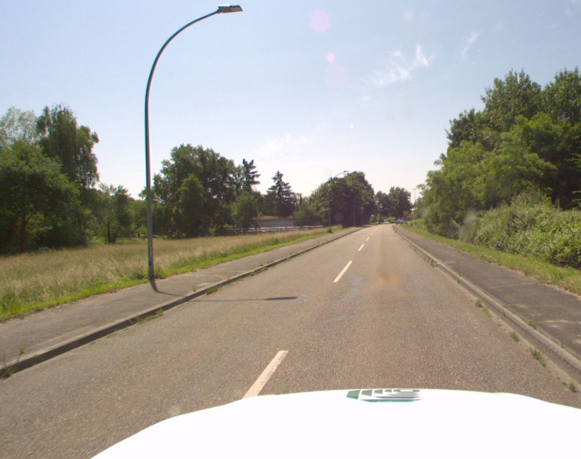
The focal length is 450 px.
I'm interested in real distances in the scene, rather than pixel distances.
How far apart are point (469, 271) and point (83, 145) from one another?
225ft

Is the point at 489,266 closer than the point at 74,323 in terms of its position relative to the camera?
No

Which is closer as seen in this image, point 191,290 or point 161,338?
point 161,338

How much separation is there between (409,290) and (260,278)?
5.39 meters

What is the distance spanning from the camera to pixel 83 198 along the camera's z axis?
68.4 metres

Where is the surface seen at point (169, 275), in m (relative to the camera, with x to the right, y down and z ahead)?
(-3.44, 1.34, 14.52)

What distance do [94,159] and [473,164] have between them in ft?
180

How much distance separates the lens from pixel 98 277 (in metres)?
15.7

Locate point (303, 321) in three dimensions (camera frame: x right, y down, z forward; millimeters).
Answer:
(264, 1377, 6946)

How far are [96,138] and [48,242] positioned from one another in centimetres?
2210

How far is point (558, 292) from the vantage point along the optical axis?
746 cm

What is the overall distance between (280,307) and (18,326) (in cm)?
405

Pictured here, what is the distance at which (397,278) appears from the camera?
11436 mm

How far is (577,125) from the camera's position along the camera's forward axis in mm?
33631

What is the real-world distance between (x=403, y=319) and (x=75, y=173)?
6976cm

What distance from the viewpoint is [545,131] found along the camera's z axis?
32.3 meters

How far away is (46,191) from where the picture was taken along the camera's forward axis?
53443 mm

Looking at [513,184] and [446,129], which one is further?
[446,129]

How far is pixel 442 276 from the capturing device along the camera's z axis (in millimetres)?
11259

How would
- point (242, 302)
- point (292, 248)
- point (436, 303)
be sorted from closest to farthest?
point (436, 303)
point (242, 302)
point (292, 248)

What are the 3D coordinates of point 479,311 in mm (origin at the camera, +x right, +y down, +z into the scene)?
(3131, 1334, 7012)

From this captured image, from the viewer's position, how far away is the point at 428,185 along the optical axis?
139 ft

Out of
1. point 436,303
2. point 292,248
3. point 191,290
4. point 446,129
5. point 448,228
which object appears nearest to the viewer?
point 436,303
